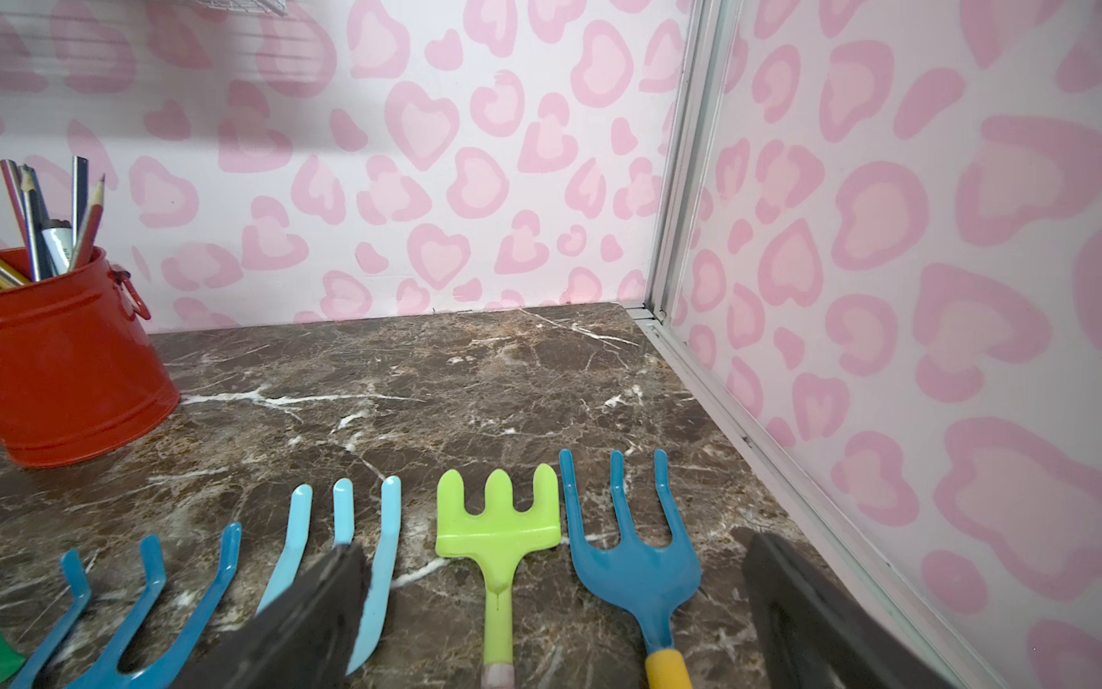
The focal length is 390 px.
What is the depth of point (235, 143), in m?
0.381
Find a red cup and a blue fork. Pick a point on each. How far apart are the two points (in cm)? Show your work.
Red cup: pixel (89, 391), depth: about 26.1 cm
Blue fork: pixel (640, 577), depth: about 20.7 cm
Gap in the image plane: about 37.1 cm
Depth gap = 26.1 - 20.7 = 5.4 cm
Total distance = sqrt(gap in the image plane^2 + depth gap^2) = sqrt(37.1^2 + 5.4^2) = 37.5 cm
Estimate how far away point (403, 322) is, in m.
0.444
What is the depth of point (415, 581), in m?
0.211
